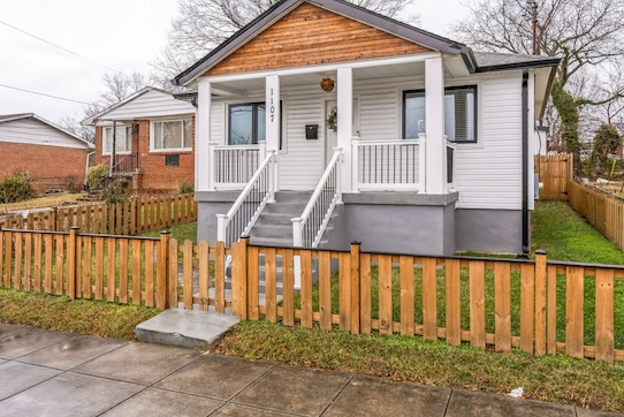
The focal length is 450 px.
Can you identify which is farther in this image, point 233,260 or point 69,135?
point 69,135

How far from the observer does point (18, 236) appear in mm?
7127

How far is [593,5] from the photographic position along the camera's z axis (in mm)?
25978

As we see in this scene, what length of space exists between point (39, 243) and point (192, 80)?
4976 millimetres

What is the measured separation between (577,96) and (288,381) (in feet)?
126

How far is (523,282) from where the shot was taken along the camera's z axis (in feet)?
14.3

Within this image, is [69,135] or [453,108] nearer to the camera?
[453,108]

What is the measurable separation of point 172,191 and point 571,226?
16.2m

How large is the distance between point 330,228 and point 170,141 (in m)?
15.6

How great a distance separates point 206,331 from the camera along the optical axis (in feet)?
17.2

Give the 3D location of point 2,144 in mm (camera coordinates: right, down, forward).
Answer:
(-20066, -4168, 29510)

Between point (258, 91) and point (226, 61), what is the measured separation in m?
1.72

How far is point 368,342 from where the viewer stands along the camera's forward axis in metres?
4.79

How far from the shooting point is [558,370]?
4.01m

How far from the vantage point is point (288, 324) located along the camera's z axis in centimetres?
535

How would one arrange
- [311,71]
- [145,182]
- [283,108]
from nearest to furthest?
[311,71]
[283,108]
[145,182]

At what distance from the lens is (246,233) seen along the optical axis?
817 centimetres

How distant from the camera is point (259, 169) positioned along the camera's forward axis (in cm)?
901

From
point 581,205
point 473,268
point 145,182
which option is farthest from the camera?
point 145,182

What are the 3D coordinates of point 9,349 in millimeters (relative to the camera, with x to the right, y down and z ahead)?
(-3394, 1583, 5150)

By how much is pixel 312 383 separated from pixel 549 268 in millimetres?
2528

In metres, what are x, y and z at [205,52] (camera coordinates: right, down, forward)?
(-7.05, -10.37, 29.60)

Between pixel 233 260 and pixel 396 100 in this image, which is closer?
pixel 233 260
